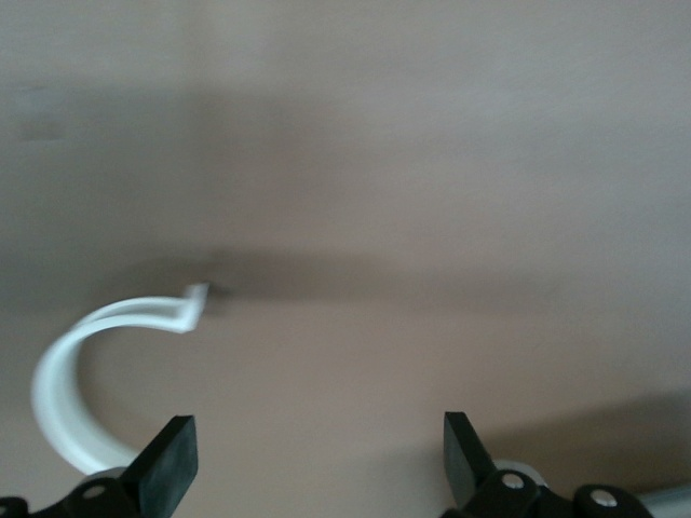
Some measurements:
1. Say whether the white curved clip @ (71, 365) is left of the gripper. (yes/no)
yes
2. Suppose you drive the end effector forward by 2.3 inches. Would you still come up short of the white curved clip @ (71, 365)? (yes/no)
yes
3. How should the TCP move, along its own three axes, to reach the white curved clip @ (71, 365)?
left 7.6 inches, down 1.0 inches and forward 5.5 inches
